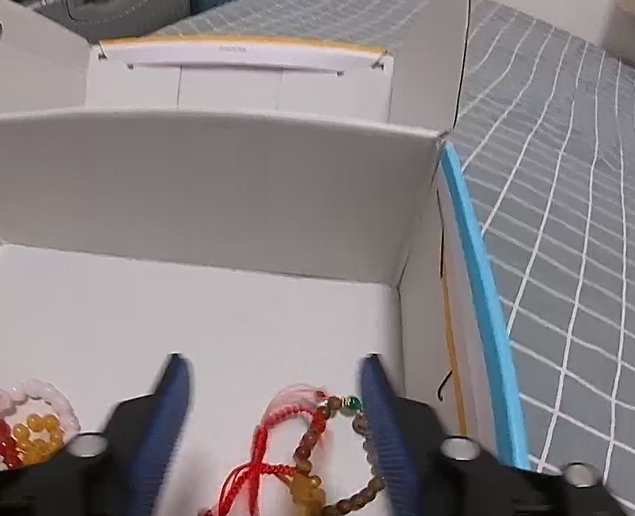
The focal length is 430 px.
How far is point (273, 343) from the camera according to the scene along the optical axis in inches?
10.00

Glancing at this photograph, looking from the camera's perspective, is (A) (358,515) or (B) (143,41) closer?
(A) (358,515)

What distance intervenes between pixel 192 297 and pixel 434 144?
0.585 feet

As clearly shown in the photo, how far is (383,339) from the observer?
263 mm

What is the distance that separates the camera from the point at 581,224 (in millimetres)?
386

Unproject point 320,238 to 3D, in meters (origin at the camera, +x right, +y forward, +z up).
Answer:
(0.002, 0.265, 0.012)

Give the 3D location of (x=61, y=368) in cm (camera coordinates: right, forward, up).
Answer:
(-15.9, 22.4, -7.0)

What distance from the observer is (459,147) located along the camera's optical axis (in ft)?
1.532

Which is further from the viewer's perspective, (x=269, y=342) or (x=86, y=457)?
(x=269, y=342)

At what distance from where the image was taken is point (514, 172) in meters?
0.442

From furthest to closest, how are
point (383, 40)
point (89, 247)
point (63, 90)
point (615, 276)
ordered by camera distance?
point (383, 40)
point (63, 90)
point (615, 276)
point (89, 247)

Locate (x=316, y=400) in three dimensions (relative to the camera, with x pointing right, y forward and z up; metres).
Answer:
(0.000, 0.230, -0.080)

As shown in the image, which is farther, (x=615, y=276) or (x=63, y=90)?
(x=63, y=90)

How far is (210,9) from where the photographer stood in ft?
2.889

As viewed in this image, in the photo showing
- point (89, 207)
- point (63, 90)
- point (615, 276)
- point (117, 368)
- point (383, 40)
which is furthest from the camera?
point (383, 40)

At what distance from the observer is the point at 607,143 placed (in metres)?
0.553

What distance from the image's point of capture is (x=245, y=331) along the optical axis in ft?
0.847

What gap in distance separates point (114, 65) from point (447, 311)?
0.439 m

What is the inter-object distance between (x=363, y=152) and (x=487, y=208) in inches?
8.36

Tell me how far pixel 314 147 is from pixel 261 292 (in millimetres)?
108

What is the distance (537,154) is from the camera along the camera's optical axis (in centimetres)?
48.7

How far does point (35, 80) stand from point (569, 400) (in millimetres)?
510

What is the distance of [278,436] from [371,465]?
0.053 metres
